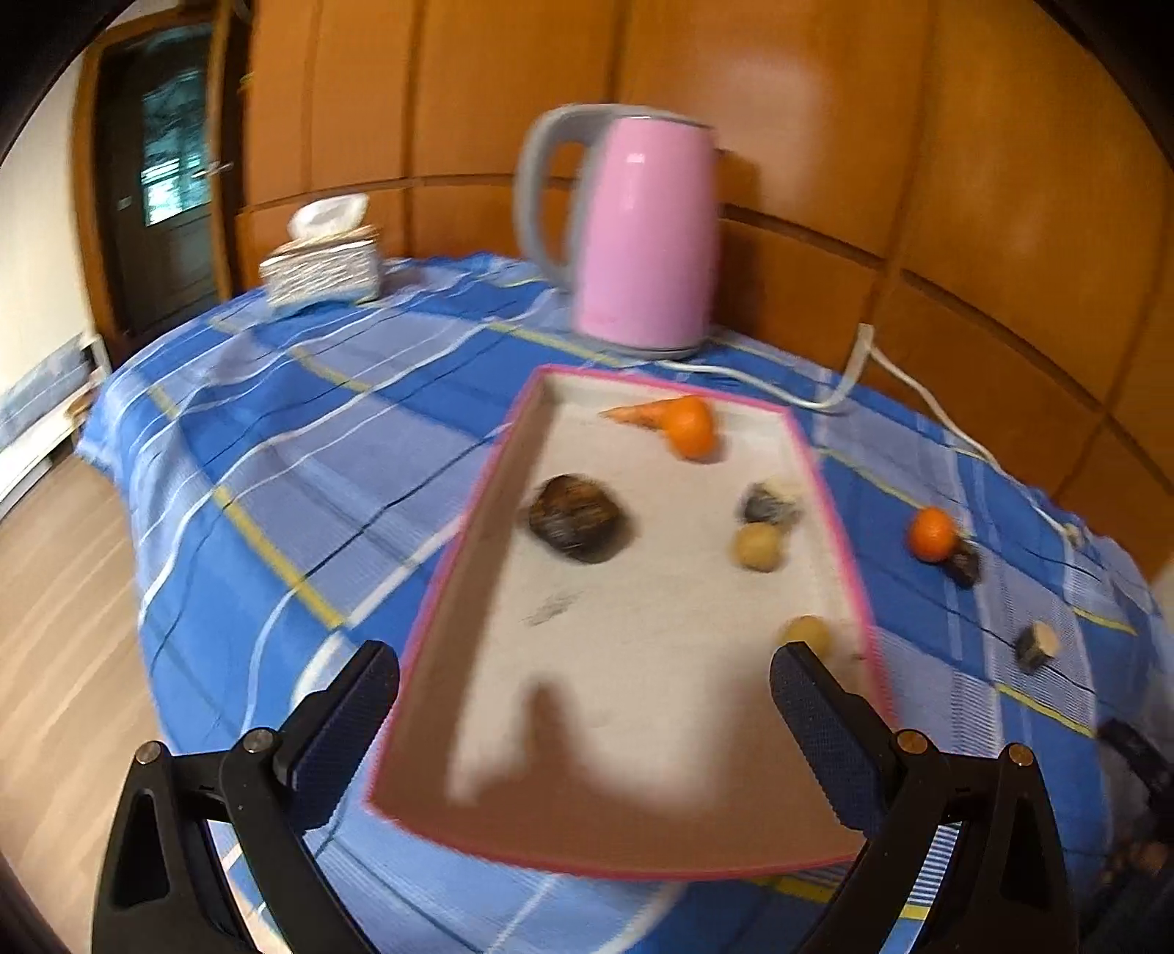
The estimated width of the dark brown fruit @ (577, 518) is 0.044 m.
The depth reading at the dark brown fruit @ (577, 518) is 0.214 m.
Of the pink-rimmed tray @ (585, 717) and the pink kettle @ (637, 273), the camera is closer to the pink-rimmed tray.
